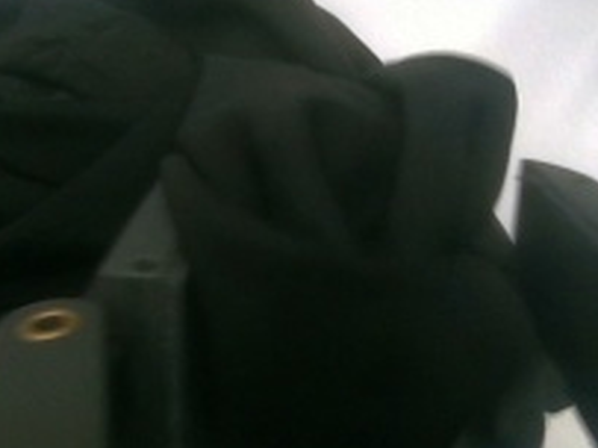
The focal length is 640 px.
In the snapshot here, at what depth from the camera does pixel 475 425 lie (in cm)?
8.3

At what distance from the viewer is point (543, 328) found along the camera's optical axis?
9.5cm

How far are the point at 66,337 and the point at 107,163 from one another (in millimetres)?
97

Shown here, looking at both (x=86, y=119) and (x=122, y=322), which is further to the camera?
(x=86, y=119)

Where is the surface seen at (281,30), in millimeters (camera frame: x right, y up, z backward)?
(-5, 57, -184)

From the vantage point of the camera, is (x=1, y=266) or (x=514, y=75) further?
(x=514, y=75)

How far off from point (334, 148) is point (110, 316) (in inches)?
1.71

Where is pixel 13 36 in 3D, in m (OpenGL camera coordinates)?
(-0.078, 0.051, -0.171)

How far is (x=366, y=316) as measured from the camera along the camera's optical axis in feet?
0.275

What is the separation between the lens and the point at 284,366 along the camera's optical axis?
0.082m

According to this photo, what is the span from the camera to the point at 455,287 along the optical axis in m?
0.087

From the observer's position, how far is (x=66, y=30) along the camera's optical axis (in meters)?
0.171

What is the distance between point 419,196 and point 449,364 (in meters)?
0.024

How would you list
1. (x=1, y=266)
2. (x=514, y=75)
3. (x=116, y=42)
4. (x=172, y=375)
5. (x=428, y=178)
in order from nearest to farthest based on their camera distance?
(x=172, y=375) < (x=428, y=178) < (x=1, y=266) < (x=116, y=42) < (x=514, y=75)

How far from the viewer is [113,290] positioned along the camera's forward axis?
75mm

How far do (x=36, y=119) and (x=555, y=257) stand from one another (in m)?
0.129

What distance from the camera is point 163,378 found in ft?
0.242

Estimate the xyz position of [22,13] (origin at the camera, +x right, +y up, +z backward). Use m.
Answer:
(-0.078, 0.059, -0.175)

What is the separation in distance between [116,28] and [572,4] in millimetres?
189

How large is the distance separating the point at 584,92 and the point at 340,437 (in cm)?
20.3

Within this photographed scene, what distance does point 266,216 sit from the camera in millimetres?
93

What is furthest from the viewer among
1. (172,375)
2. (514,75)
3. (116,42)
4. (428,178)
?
(514,75)

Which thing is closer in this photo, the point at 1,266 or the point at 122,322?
the point at 122,322
